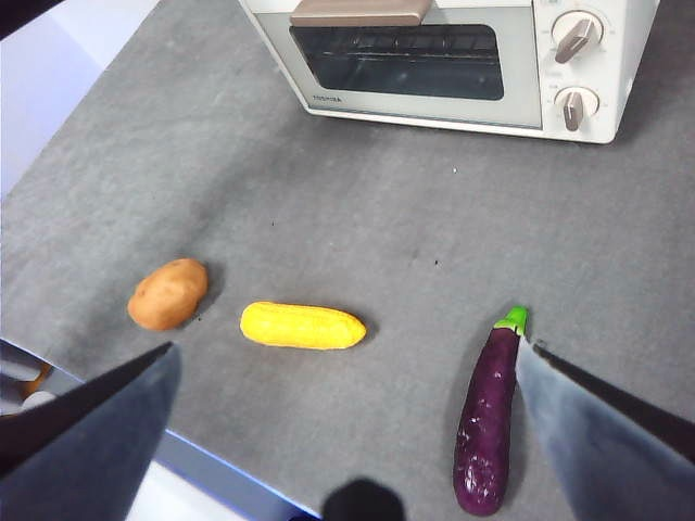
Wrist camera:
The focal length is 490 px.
Q: If x increases rightward in the image, is the image x of the tan bar handle minus the image x of the eggplant positive or negative?
A: negative
Q: Of the tan bar handle and the eggplant, how many sit further left in the photo than the eggplant: one or none?
A: one
Q: Using screen coordinates where y increases downward, is the dy needed to move a cursor from the eggplant to the tan bar handle positive or negative?
A: negative
